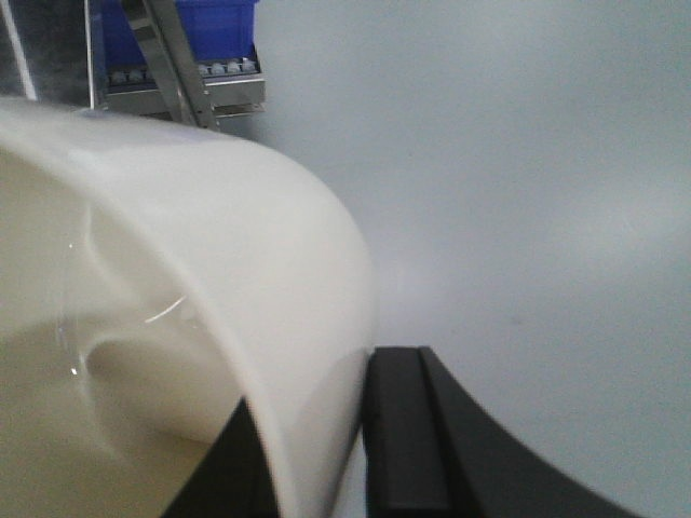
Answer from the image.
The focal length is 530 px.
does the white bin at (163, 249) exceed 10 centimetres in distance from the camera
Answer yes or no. No.
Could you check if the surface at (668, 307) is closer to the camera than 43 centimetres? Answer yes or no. No.
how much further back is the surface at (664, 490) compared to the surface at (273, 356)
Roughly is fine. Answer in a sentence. The surface at (664, 490) sits deeper in the scene than the surface at (273, 356), by 100 centimetres.
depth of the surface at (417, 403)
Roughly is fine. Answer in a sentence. The distance from the camera to the surface at (417, 403) comes out to 10 centimetres.
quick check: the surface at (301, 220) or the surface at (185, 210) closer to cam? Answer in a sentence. Depth-wise, of the surface at (301, 220) and the surface at (185, 210), the nearer is the surface at (185, 210).
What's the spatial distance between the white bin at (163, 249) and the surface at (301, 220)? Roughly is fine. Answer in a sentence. The vector from the white bin at (163, 249) to the surface at (301, 220) has a length of 4 centimetres.
